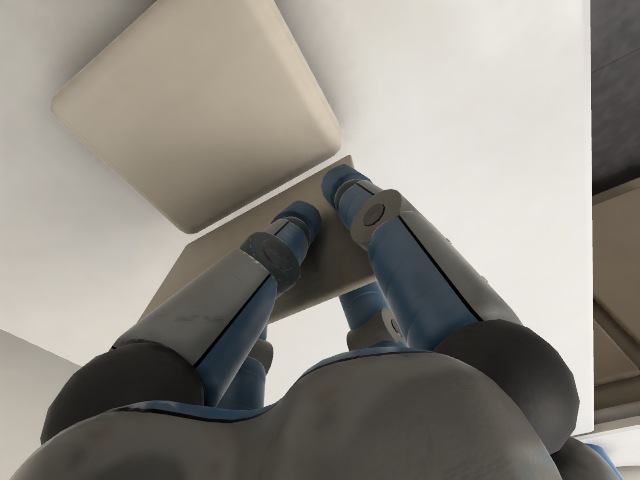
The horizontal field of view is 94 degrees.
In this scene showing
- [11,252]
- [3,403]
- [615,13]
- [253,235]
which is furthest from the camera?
[615,13]

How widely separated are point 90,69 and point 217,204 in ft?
0.36

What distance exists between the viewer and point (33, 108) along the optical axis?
0.23 meters

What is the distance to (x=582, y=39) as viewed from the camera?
218 mm

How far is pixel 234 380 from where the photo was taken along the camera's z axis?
112mm

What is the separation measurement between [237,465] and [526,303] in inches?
18.57

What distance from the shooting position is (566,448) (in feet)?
0.16

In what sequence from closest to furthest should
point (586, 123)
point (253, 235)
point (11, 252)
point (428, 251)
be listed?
point (428, 251), point (253, 235), point (586, 123), point (11, 252)

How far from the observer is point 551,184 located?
0.29 meters

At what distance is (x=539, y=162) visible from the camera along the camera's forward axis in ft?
0.91

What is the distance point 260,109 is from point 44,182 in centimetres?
23.1

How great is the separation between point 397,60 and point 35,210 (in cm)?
35.8

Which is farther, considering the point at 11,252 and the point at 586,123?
the point at 11,252

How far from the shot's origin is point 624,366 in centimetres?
80.9

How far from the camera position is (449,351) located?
0.05 meters

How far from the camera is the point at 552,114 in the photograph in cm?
25.0

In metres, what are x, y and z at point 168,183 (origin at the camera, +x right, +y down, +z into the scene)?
(-0.113, -0.042, 0.224)

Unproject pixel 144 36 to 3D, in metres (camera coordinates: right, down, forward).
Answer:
(-0.099, -0.114, 0.168)

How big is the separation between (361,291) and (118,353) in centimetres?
10.4

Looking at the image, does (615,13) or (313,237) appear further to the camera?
(615,13)

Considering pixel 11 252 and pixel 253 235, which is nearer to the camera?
pixel 253 235

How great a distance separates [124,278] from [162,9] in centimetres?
29.4

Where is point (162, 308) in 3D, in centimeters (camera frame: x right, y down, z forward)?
(-3.3, 1.4, 6.2)
